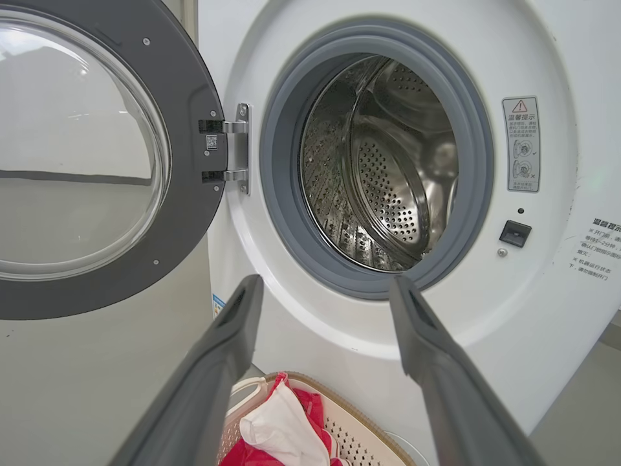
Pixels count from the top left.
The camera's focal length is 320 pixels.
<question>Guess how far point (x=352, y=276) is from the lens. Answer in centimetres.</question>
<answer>around 47.1 cm</answer>
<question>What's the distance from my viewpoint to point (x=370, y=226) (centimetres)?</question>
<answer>around 84.7 cm</answer>
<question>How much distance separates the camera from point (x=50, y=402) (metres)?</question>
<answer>around 0.586 m</answer>
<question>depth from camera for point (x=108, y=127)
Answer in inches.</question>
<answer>around 15.9 in</answer>
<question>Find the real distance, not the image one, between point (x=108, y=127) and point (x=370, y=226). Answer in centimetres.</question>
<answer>around 61.6 cm</answer>
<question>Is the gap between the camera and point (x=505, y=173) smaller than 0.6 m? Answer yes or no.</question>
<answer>yes</answer>
